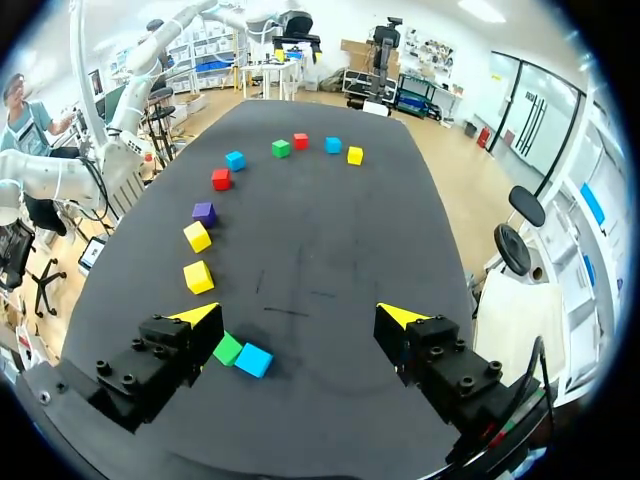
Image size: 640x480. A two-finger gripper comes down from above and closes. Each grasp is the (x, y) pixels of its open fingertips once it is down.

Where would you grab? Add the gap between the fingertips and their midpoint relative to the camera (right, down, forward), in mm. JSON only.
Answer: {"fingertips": [[210, 184], [235, 182]], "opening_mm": 53, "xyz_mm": [-166, -98, 390]}

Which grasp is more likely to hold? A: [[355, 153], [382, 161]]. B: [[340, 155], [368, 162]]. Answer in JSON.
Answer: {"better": "B", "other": "slips"}

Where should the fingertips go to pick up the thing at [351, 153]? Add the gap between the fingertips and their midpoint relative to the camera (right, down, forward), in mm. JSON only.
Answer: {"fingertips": [[343, 156], [365, 161]], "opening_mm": 53, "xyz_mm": [115, -177, 474]}

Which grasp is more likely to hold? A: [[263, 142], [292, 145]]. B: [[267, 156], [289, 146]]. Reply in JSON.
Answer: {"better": "B", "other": "misses"}

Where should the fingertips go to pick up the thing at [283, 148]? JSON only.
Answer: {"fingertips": [[267, 148], [297, 153]]}

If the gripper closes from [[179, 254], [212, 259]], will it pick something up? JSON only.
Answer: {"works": false, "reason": "slips"}

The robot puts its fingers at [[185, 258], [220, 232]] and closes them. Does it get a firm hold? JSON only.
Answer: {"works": true}

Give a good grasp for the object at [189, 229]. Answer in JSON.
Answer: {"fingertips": [[185, 248], [213, 233]]}

